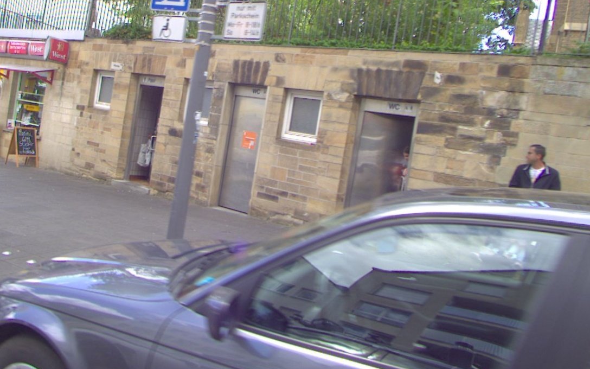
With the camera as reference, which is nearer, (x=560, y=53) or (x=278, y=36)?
(x=560, y=53)

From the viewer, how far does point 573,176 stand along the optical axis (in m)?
7.39

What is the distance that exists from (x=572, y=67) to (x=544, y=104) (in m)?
0.55

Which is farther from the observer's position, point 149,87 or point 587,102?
point 149,87

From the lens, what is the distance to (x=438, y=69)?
26.9 feet

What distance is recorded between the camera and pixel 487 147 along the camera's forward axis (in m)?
7.85

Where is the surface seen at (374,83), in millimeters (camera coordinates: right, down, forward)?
(1235, -1537, 8653)

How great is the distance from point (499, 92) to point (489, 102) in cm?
18

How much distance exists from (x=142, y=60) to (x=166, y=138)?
1865mm

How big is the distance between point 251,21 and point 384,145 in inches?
207

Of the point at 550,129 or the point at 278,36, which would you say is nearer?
the point at 550,129

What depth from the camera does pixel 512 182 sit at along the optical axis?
7.33 m

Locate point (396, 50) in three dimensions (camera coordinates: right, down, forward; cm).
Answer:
(154, -200, 850)

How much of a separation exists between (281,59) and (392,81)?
208 cm

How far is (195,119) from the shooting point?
35.1ft

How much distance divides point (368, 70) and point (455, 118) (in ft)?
5.07

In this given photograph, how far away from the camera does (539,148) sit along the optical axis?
704 cm

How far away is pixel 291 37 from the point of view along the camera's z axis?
9.97m

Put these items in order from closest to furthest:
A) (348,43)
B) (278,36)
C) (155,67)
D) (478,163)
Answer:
(478,163) < (348,43) < (278,36) < (155,67)

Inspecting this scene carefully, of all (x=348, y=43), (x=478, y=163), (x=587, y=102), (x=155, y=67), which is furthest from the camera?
(x=155, y=67)

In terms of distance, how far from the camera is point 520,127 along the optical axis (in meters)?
7.67

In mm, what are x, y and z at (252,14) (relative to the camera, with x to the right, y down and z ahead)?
(-347, -1327, 4275)

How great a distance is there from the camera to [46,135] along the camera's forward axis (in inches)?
510
